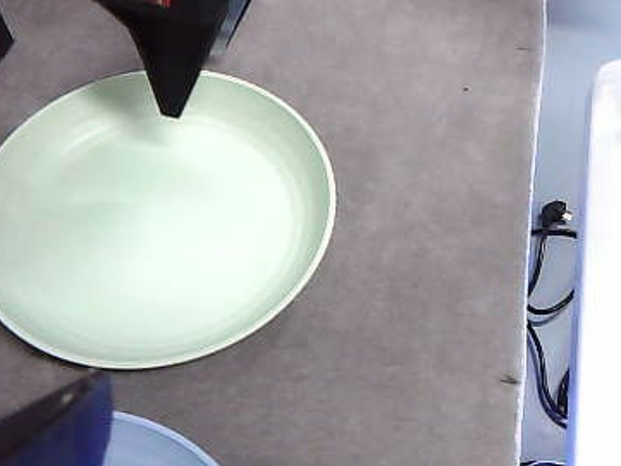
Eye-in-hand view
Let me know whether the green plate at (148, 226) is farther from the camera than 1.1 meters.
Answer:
no
